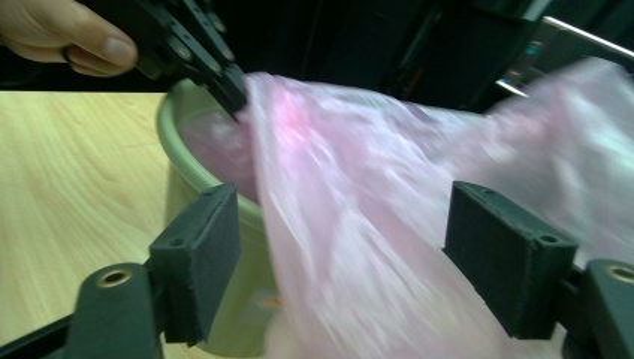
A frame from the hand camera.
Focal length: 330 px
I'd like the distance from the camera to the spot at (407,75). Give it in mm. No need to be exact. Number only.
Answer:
1977
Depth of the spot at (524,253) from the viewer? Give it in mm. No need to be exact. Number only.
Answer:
69
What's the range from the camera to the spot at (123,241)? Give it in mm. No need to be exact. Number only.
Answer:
346
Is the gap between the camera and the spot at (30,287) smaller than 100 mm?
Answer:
no
